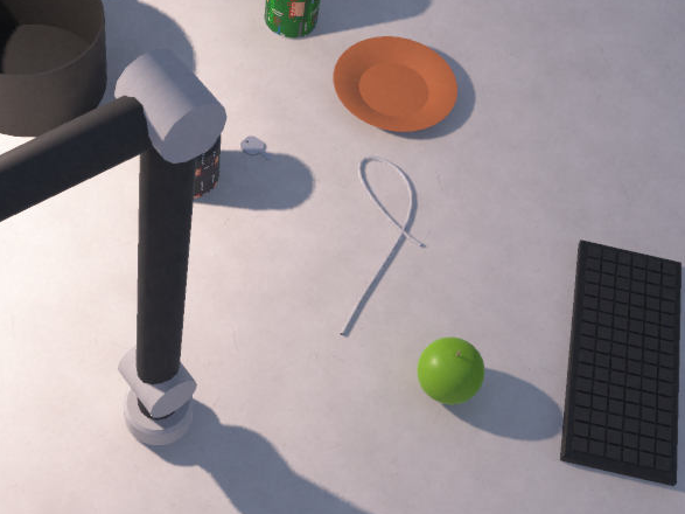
Question: Estimate the distance between the camera and the plate located at (395, 83). (Unit: meters)
Answer: 1.53

Question: Estimate the distance between the camera and the keyboard located at (623, 365). (Unit: meters)
Answer: 1.31

Question: Estimate the distance between the camera and the surface at (121, 337). (Unit: meters)
Answer: 1.27

Question: Estimate the distance between the camera and the key located at (253, 147). (Unit: meters)
Answer: 1.44

Question: Estimate the distance between the camera and the surface at (169, 294). (Unit: meters)
Answer: 0.99

Question: Estimate the distance between the camera and the surface at (145, 439). (Unit: meters)
Answer: 1.19

